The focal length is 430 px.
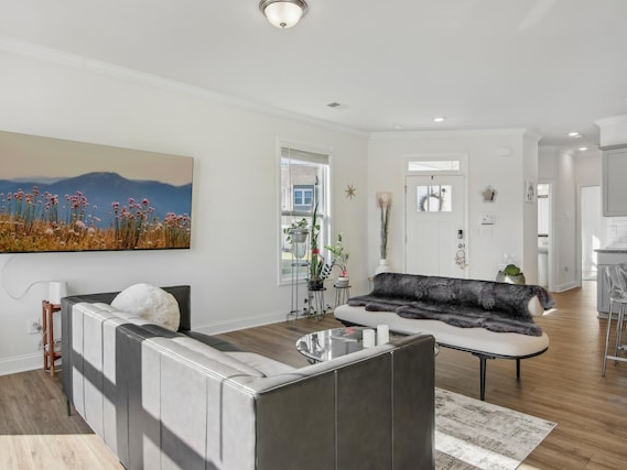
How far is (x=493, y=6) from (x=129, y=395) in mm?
3190

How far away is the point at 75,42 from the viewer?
136 inches

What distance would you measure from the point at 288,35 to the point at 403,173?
3767 mm

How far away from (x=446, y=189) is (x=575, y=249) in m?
3.64

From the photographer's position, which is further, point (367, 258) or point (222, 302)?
point (367, 258)

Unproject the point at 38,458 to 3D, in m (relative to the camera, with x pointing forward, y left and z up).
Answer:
(2.22, 1.43, -1.16)

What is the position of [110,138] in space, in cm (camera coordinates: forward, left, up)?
(400, 190, 91)

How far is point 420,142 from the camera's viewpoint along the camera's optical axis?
6.66 metres

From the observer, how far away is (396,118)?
5.84m

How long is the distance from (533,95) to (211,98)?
12.0 ft

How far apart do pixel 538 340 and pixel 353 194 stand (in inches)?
154

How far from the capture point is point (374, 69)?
4.05 meters

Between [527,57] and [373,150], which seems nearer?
[527,57]

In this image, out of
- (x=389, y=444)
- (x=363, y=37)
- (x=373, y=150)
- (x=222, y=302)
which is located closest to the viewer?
(x=389, y=444)

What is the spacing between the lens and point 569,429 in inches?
98.8

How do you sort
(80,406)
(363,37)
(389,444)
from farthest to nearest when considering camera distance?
(363,37)
(80,406)
(389,444)

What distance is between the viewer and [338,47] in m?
3.55

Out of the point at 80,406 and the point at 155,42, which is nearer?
the point at 80,406

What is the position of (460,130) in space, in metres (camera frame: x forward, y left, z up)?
(6.49, -2.23, 1.59)

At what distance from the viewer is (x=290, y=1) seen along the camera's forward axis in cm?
274

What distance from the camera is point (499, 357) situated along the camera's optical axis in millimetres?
2919

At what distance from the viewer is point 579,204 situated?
8378 mm

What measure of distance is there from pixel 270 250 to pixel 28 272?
8.43ft
